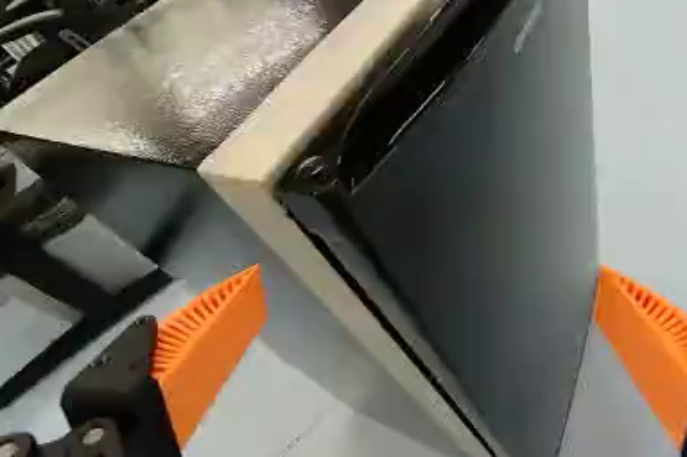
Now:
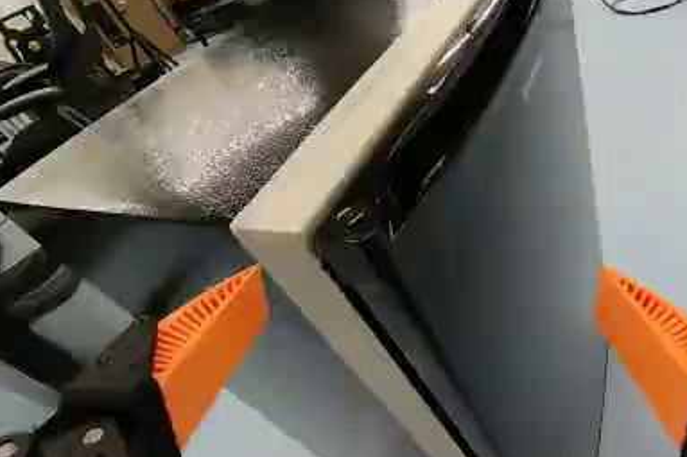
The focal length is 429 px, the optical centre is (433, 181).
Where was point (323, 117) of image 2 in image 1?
[303, 59]
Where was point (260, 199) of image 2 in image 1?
[230, 144]
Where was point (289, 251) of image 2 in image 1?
[255, 198]
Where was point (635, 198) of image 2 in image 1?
[640, 154]
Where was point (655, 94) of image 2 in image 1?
[675, 46]
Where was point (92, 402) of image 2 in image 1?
on the gripper
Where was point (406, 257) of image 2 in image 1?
[370, 210]
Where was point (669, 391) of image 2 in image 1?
on the gripper
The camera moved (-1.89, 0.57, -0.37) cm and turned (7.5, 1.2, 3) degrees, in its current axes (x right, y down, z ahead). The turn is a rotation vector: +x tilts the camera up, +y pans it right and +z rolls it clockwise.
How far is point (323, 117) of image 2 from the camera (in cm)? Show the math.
Same point in image 1: (303, 59)
Lens distortion: small
Corrected for the turn = (303, 59) rotated by (-7.5, -1.2, -3) degrees = (292, 124)
Disparity in x = 292 - 323 = -31 px
Pixels from centre = 292 - 433 = -141 px
Depth = (focal length · move right - pixels from centre · move ahead) / disparity = (429 · (-1.89) - (-141) · (-0.37)) / (-31) = (-810.81 - 52.17) / (-31) = -862.98 / (-31) = 27.8 cm
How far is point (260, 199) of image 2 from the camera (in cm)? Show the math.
Same point in image 1: (230, 144)
Lens distortion: small
Corrected for the turn = (230, 144) rotated by (-7.5, -1.2, -3) degrees = (219, 211)
Disparity in x = 219 - 260 = -41 px
Pixels from centre = 219 - 433 = -214 px
Depth = (focal length · move right - pixels from centre · move ahead) / disparity = (429 · (-1.89) - (-214) · (-0.37)) / (-41) = (-810.81 - 79.18) / (-41) = -889.99 / (-41) = 21.7 cm
